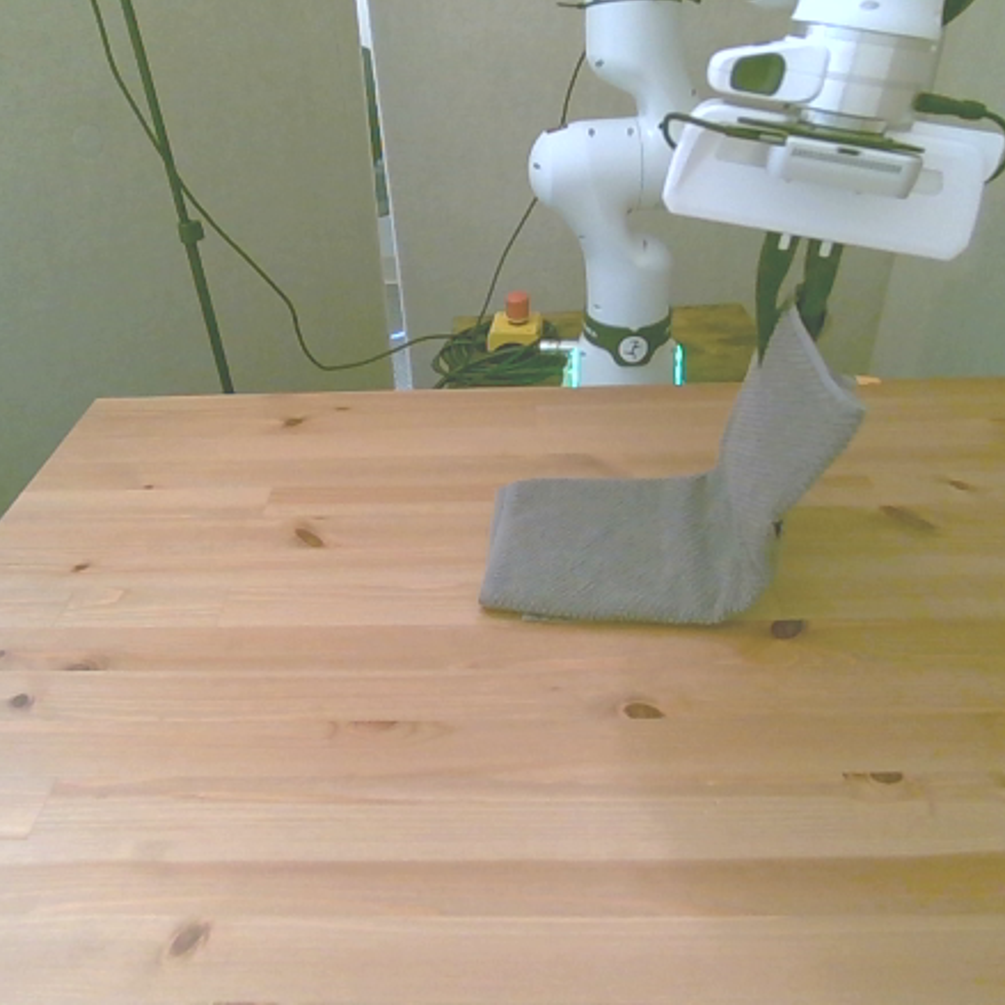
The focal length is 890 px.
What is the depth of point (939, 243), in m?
0.578
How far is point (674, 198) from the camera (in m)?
0.599
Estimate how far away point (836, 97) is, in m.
0.531
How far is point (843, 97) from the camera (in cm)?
53.0
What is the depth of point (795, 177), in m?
0.578
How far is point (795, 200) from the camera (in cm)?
58.4
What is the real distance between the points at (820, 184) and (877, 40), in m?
0.091
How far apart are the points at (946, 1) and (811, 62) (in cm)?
15.1
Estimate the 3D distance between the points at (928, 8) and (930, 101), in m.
0.059
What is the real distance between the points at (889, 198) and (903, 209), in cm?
1.2
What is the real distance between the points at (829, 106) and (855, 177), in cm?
5.6
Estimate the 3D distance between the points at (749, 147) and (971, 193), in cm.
14.0
